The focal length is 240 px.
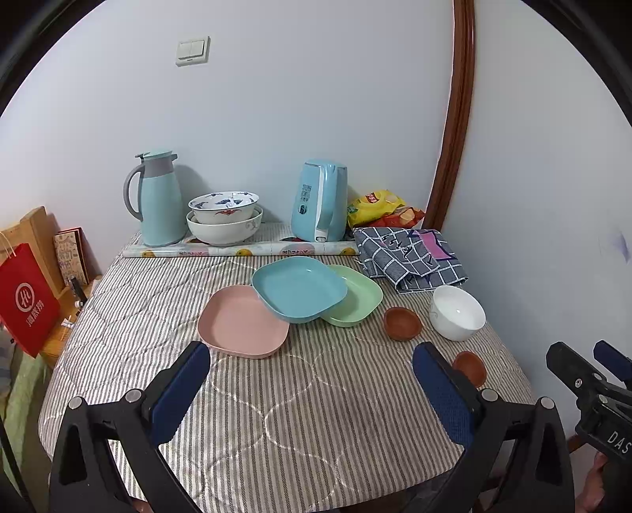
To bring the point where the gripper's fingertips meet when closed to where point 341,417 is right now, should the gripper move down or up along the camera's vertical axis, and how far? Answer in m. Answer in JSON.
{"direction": "down", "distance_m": 0.153}

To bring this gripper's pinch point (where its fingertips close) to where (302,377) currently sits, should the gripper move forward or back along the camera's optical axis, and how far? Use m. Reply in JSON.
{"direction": "forward", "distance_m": 0.191}

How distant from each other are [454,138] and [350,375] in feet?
2.525

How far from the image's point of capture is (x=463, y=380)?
0.072m

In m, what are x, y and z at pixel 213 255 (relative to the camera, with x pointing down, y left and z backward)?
(-0.045, 0.229, -0.529)

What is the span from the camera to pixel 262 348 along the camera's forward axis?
35.0 centimetres

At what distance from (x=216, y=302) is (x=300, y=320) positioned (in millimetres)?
161

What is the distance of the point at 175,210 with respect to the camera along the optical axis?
1.732 feet

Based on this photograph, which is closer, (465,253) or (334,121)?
(334,121)

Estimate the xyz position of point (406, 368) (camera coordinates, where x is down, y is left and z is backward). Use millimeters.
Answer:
(150, -150, -347)

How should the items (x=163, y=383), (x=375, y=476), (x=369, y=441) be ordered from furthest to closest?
(x=369, y=441), (x=375, y=476), (x=163, y=383)

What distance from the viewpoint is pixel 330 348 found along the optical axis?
1.214 ft

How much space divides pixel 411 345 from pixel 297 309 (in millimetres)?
209

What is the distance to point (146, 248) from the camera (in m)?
0.499

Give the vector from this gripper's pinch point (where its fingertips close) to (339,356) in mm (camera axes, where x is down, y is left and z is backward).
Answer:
(92, -42, -230)

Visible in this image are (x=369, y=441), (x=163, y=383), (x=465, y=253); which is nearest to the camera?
(x=163, y=383)

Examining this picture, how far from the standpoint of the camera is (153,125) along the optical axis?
0.463 meters

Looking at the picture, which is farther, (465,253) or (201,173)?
(465,253)

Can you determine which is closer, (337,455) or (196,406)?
(337,455)

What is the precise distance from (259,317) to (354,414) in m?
0.218

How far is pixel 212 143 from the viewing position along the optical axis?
0.546 metres

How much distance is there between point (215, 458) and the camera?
209mm

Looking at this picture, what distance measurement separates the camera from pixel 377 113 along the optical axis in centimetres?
57.2

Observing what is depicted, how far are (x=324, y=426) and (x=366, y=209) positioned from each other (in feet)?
1.818

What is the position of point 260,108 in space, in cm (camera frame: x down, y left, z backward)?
(-43.7, 13.6, -51.8)

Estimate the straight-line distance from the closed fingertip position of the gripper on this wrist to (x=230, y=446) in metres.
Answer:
0.220

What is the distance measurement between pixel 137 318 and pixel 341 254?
0.475 meters
